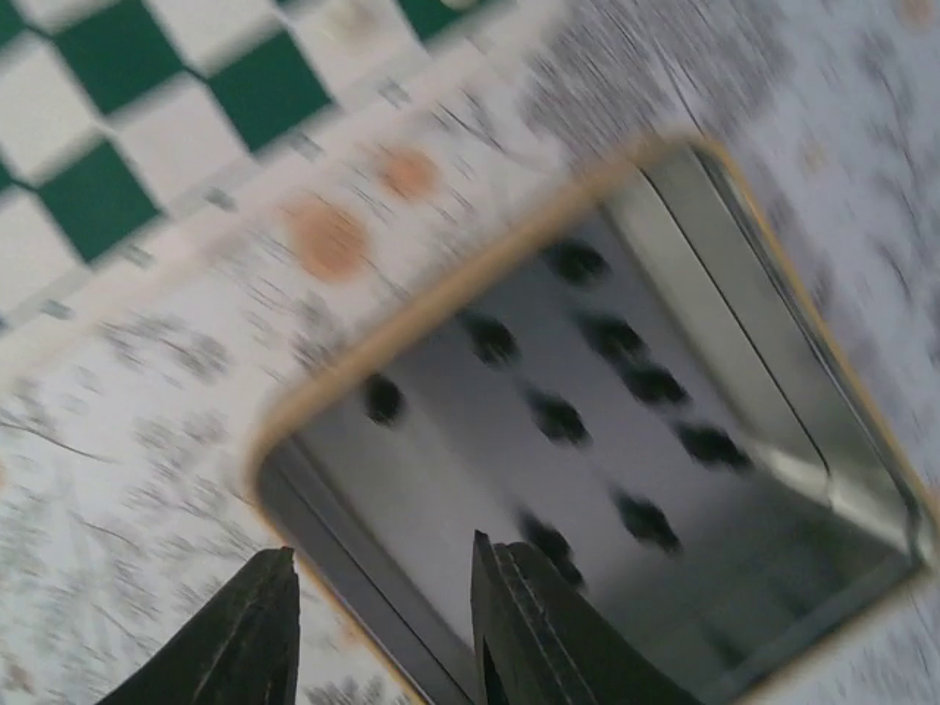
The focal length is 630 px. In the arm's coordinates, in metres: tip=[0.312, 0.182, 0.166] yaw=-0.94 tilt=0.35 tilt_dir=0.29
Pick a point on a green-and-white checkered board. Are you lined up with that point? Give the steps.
Green-and-white checkered board: at (8, 140)
Spot straight below the gripper: (355, 401)
Gap right in the picture ≈ -0.122 m
Gap up in the picture ≈ 0.098 m
Picture right, in the arm's axes = (cos(yaw), sin(yaw)) = (cos(-0.94), sin(-0.94)) = (0.590, -0.808)
Picture up, in the arm's axes = (-sin(yaw), cos(yaw)) = (0.808, 0.590)
Move = gap right × picture right + gap up × picture up = -0.122 × (0.590, -0.808) + 0.098 × (0.808, 0.590) = (0.007, 0.156) m
Goal = tip + move = (0.312, 0.182) + (0.007, 0.156) = (0.319, 0.338) m
Length of the move = √(0.007² + 0.156²) = 0.156 m
Lined up (within 0.02 m)? 0.156 ≥ 0.02, so no
